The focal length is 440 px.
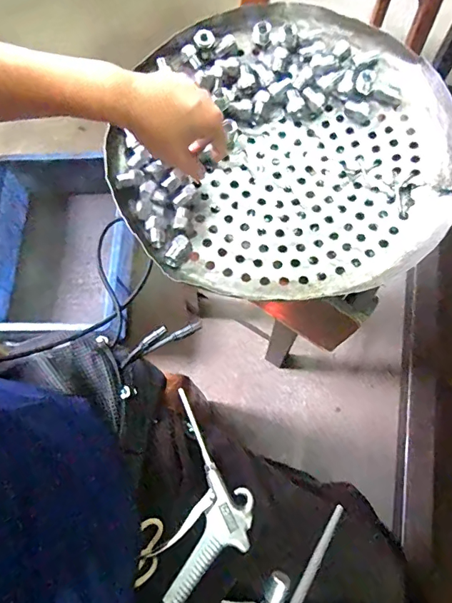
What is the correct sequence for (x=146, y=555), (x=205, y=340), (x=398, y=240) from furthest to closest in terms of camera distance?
(x=205, y=340)
(x=398, y=240)
(x=146, y=555)

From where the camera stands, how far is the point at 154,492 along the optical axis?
44.0cm

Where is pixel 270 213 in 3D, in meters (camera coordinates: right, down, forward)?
(0.051, -0.101, 0.494)

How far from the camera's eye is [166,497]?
443 millimetres

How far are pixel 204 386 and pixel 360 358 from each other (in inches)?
13.66

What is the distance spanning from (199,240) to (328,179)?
0.172 meters

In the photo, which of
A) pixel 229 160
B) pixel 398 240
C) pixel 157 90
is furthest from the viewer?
pixel 229 160

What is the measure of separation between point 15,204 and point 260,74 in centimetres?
74.4

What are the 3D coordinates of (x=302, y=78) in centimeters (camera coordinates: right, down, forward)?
(9.3, -27.0, 52.4)

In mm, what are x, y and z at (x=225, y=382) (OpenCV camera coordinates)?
(-1, 176, 956)

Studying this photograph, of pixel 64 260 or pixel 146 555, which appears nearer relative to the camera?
pixel 146 555

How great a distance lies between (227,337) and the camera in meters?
0.964

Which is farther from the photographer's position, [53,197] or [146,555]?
[53,197]

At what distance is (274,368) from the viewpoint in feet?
3.145

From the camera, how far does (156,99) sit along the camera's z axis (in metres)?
0.353

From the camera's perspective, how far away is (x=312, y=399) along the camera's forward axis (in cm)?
93.6

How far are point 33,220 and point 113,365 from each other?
749 millimetres

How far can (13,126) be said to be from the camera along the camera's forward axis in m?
1.159

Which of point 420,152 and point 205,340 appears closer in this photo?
point 420,152

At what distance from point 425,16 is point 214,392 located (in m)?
0.853

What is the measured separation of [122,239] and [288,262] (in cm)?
50.8

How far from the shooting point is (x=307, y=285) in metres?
0.448

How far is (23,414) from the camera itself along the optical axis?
367 millimetres
